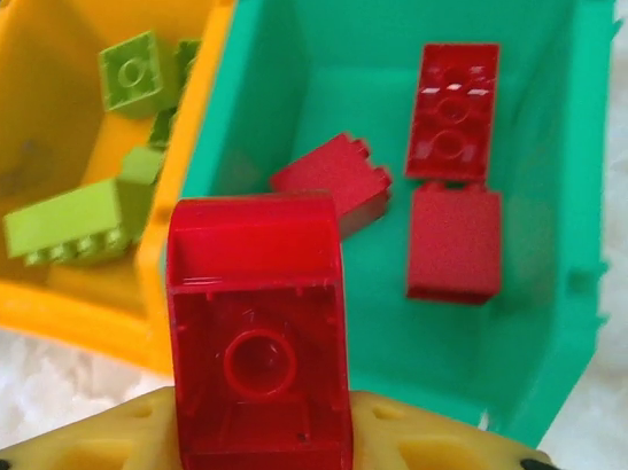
Q: Set the gripper width for the long red lego at (458, 78): how wide is it?
A) 2 cm B) 3 cm
A: B
Q: Looking at the picture, what's the actual width of the lime green lego at (139, 77), in centimeters? Roughly is fine.
A: 4 cm
Q: Give me the direct distance from the lime green lego at (139, 77) to the long red lego at (458, 78).
A) 24 cm B) 9 cm C) 15 cm
A: C
